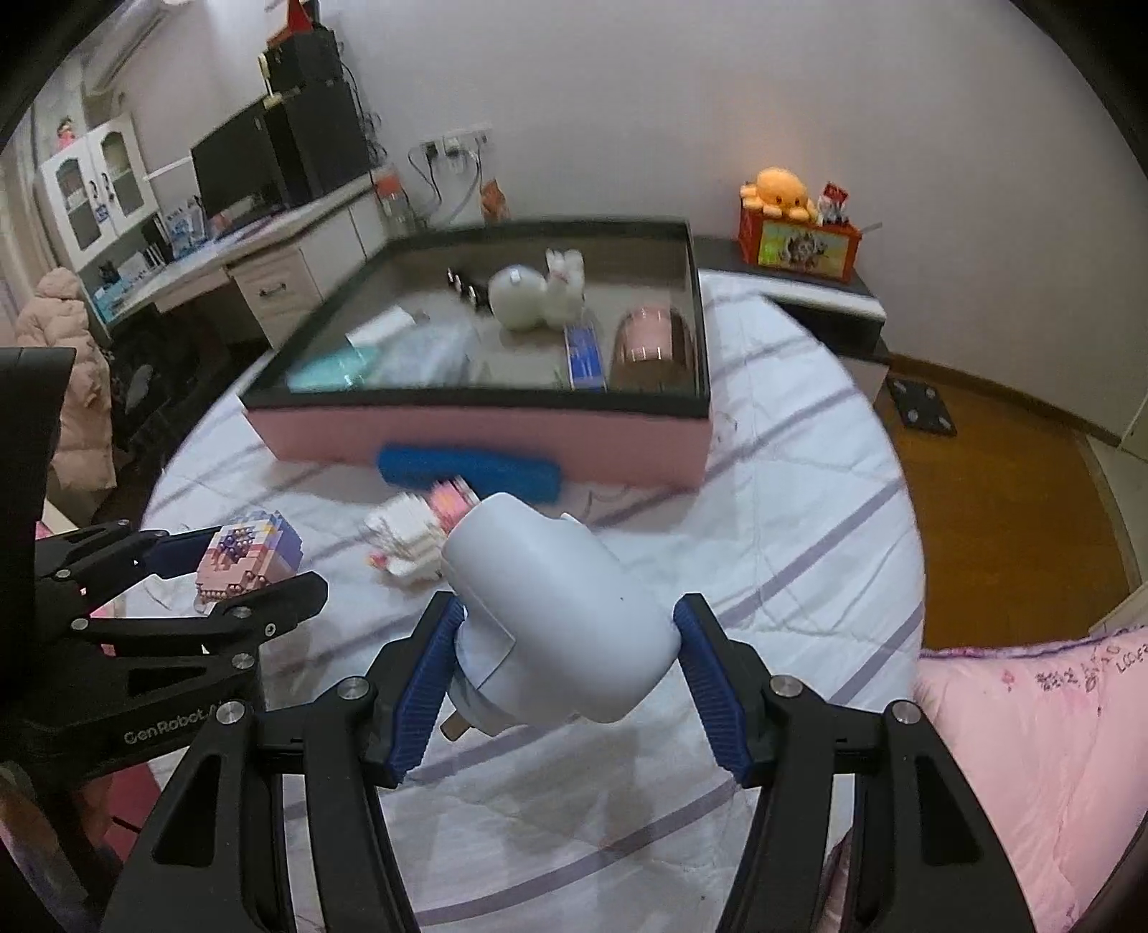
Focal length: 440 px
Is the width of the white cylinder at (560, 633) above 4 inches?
no

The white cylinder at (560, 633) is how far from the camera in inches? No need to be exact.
3

